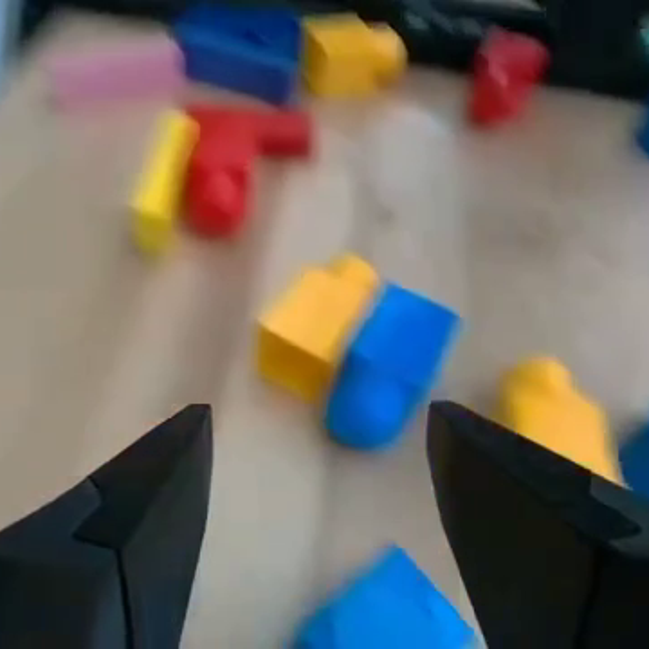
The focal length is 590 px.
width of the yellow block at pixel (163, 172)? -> About 0.8 inches
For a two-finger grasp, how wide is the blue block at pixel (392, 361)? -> About 1.2 inches
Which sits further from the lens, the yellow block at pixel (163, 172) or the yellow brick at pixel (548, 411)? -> The yellow block
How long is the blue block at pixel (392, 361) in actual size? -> About 2.4 inches
